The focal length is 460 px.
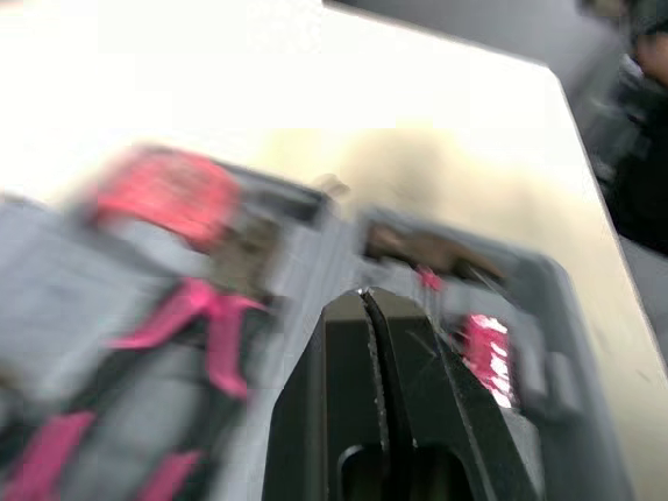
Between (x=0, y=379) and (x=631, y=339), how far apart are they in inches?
11.35

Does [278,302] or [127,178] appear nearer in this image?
[278,302]

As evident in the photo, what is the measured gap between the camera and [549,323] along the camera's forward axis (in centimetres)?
22.3

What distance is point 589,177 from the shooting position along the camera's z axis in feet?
1.309

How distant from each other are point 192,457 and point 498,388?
114mm

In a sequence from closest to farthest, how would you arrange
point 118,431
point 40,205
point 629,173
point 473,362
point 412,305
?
point 412,305, point 118,431, point 473,362, point 40,205, point 629,173

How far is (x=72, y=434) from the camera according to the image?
0.467 feet

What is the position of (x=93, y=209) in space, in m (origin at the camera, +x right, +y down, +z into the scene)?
(-0.121, -0.021, 0.227)

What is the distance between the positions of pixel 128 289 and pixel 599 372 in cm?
22.3

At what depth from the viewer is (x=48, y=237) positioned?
0.209 m

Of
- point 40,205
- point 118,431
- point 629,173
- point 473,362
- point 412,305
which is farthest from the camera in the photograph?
point 629,173

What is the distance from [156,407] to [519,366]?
0.482 ft

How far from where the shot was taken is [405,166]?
0.350 m

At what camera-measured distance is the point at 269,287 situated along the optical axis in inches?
7.92

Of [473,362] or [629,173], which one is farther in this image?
[629,173]

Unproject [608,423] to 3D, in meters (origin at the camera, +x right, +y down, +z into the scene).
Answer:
(0.107, 0.068, 0.178)

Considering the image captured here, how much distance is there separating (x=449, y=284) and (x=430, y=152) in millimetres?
181

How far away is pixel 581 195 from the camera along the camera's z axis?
36.4 cm

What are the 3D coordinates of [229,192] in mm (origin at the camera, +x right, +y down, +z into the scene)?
(-56, -31, 247)

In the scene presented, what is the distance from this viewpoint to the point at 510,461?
2.20 inches

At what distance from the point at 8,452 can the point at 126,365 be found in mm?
43

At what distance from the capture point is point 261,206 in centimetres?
24.4

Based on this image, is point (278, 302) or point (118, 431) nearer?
point (118, 431)
